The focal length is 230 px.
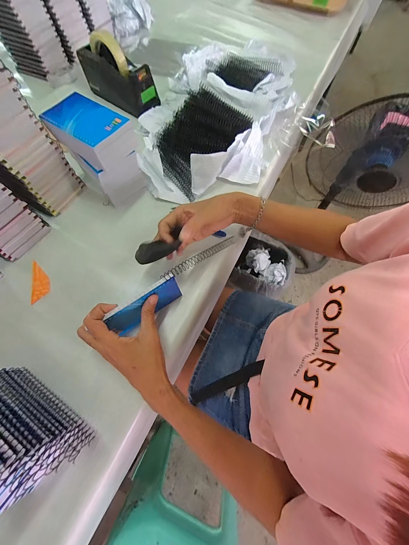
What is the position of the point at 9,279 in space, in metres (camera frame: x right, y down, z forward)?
(-0.341, 0.012, 0.396)

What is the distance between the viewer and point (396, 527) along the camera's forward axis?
0.135 metres

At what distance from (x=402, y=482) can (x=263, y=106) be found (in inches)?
25.25

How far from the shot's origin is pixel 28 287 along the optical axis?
391 mm

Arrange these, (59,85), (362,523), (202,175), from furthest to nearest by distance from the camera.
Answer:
(59,85), (202,175), (362,523)

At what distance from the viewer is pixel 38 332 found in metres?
0.358

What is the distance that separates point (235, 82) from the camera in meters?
0.633

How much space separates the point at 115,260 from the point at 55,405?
0.236 metres

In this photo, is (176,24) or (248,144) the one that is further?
(176,24)

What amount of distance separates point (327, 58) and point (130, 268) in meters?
0.866

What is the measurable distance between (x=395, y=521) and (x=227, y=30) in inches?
43.64

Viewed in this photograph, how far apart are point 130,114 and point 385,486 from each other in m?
0.747

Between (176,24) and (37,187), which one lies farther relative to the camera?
(176,24)

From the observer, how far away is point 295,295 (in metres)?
1.191

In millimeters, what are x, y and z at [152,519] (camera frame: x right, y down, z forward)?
(-108, 509, 465)

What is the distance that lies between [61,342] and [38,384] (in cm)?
6.0

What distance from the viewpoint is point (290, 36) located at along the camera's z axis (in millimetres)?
689

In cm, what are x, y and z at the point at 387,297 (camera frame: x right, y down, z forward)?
(17.1, 2.4, 21.2)

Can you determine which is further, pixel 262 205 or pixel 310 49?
pixel 310 49

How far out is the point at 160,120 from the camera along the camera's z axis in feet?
1.756

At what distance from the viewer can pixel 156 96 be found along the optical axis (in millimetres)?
558

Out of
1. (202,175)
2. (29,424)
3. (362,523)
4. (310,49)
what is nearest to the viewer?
(362,523)

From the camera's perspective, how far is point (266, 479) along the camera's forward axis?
0.259 m
